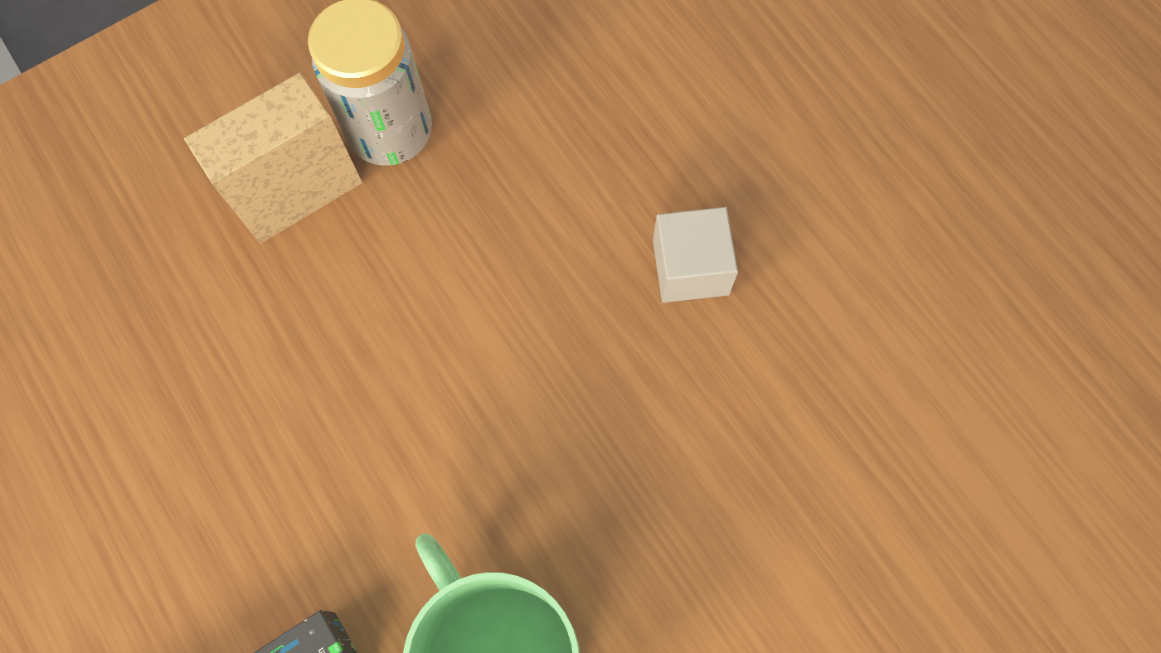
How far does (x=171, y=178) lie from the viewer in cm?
69.3

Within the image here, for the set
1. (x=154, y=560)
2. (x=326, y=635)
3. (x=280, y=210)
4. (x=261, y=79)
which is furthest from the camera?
(x=261, y=79)

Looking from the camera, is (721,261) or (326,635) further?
(721,261)

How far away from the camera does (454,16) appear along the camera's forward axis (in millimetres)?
732

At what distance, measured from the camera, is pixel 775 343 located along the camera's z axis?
0.653m

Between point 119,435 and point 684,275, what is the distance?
1.214 feet

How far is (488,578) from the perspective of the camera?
0.525 meters

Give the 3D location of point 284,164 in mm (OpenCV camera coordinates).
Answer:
(-181, -99, 618)

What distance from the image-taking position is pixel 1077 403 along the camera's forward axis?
63.9cm

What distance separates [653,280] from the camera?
66.7 centimetres

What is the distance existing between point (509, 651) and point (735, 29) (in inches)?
17.88

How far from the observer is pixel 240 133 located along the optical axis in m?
0.600

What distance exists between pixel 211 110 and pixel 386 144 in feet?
0.475

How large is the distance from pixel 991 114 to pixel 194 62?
0.565 m

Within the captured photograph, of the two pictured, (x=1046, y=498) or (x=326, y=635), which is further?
(x=1046, y=498)

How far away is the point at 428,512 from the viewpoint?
621 millimetres

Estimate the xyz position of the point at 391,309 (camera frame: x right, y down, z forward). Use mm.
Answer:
(-125, -11, 662)
